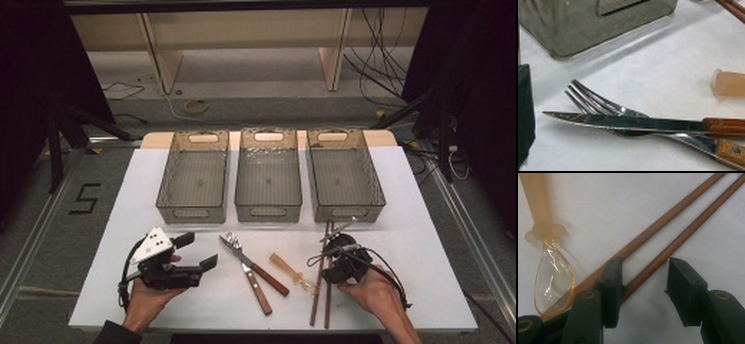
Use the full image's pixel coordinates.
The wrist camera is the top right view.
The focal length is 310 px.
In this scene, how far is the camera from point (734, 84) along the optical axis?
0.803 ft

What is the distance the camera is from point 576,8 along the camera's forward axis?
0.221 meters

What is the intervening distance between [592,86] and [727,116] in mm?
103

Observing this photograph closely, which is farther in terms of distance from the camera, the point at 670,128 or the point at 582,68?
the point at 582,68

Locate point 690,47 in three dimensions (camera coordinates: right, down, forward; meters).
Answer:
(0.055, -0.036, 0.292)

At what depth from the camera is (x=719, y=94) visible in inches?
9.87

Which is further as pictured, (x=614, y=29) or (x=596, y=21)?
(x=614, y=29)

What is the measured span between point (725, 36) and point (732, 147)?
0.146 meters

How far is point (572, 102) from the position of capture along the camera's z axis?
222 millimetres

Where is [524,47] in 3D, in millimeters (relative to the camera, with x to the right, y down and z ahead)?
(-87, -31, 252)

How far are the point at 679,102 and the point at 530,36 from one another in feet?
0.441

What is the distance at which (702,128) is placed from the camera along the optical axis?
0.211 meters

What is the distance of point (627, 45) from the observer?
27.6 centimetres

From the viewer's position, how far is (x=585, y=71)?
0.245 metres

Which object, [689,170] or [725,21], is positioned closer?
[689,170]

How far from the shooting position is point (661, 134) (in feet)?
0.679
